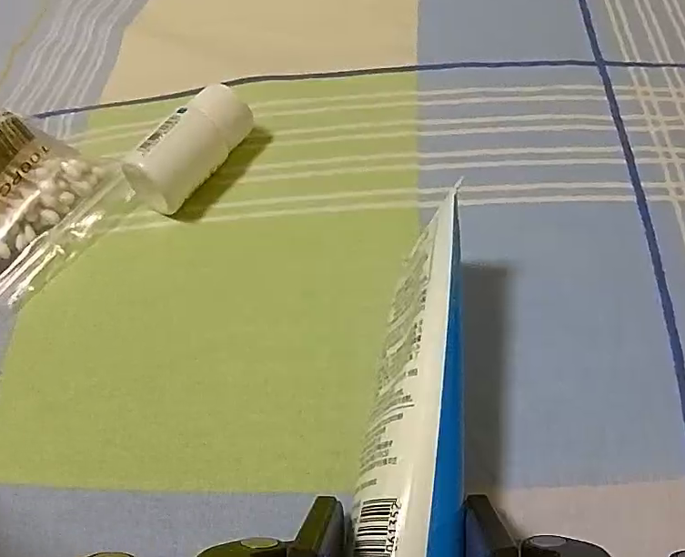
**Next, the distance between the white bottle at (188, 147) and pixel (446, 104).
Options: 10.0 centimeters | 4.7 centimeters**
10.0 centimeters

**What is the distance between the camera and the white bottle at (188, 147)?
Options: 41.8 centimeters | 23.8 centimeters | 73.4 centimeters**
23.8 centimeters

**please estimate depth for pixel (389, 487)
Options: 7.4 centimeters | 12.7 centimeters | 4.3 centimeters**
12.7 centimeters

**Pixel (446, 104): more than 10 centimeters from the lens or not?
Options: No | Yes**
Yes

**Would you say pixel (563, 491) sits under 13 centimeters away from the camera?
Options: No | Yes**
No

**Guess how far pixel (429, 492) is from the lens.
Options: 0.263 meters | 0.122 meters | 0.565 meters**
0.122 meters

